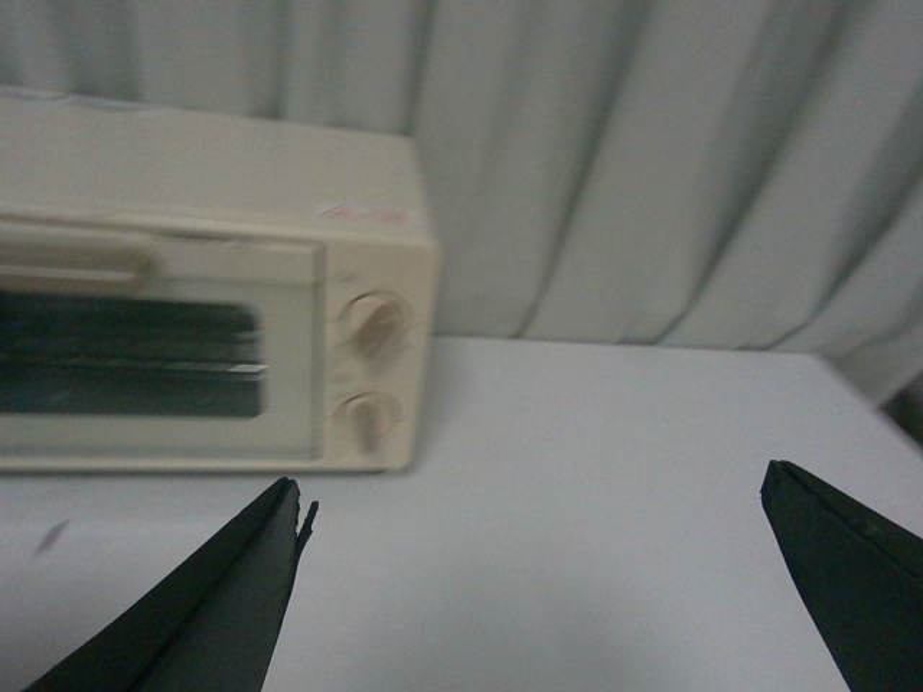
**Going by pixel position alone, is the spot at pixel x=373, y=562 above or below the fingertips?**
In the image, the spot at pixel x=373, y=562 is below the fingertips.

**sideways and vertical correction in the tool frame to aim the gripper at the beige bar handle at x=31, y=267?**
It's 206 mm left and 27 mm down.

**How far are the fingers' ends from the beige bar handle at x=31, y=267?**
268 mm, roughly.

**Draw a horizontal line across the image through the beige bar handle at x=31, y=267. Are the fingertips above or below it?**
The fingertips appear below the beige bar handle at x=31, y=267 in the image.

